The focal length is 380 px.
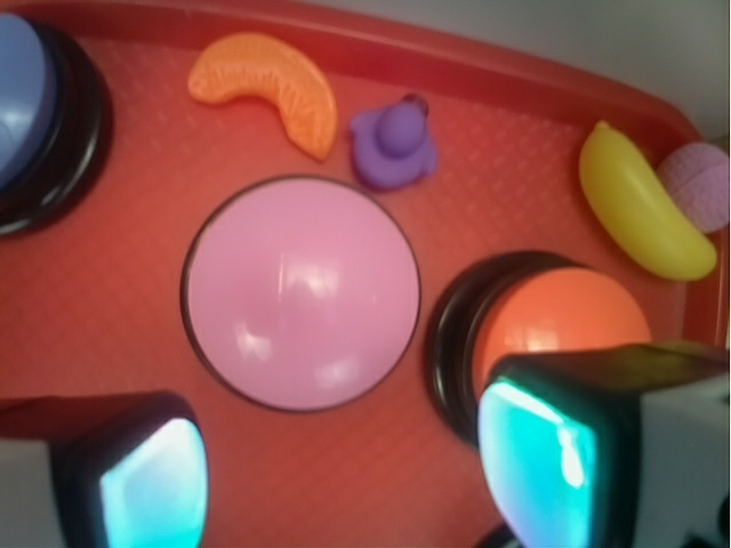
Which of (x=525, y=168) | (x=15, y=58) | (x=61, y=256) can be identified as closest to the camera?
(x=15, y=58)

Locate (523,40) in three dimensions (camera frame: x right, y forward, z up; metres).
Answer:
(0.070, 0.142, 0.095)

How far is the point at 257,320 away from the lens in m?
0.112

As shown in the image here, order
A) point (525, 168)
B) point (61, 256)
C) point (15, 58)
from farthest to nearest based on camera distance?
point (525, 168)
point (61, 256)
point (15, 58)

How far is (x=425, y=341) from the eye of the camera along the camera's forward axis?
0.496 feet

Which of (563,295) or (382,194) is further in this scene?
(382,194)

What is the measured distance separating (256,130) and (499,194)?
4.06 inches

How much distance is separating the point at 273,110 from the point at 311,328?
90 mm

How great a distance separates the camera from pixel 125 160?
0.139 m

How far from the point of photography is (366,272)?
11.8 centimetres

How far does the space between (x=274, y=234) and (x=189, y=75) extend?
0.083 meters

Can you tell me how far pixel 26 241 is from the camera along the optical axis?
0.132 meters

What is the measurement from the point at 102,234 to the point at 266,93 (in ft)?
0.267

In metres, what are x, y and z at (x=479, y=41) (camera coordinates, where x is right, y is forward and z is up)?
(0.052, 0.144, 0.094)

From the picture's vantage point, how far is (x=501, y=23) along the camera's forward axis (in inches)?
5.37

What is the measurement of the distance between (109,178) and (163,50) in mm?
55

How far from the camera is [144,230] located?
0.140 metres

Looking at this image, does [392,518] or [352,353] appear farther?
[392,518]

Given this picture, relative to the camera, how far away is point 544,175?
0.529 ft

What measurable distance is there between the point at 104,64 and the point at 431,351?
17.0 cm

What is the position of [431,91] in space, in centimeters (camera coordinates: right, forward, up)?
(3.5, 15.4, 7.8)

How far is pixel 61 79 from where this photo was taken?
0.116 metres

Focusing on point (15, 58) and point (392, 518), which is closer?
point (15, 58)
